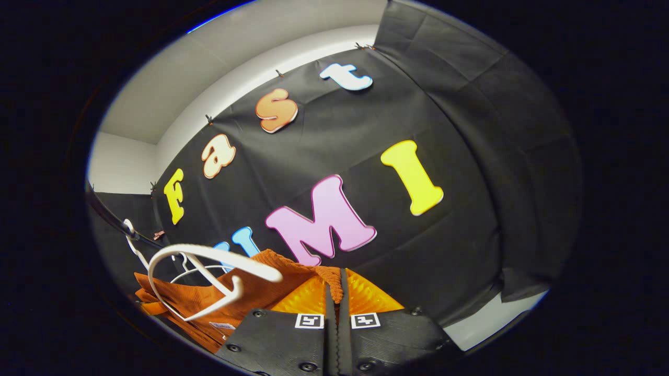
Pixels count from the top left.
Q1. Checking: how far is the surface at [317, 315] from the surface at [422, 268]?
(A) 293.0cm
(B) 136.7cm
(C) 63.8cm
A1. C

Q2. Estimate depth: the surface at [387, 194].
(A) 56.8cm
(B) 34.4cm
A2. A

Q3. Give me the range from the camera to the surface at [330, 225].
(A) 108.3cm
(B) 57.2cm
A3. B

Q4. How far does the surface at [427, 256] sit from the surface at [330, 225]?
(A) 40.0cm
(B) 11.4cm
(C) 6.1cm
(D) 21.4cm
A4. A

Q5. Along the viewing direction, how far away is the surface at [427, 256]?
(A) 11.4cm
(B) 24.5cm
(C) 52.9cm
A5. C

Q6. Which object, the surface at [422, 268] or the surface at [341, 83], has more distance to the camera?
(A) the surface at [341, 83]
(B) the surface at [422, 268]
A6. A

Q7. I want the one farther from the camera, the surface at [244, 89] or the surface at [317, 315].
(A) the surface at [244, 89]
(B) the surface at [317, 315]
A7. A

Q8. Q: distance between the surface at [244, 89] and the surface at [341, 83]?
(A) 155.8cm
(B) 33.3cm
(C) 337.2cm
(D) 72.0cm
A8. D

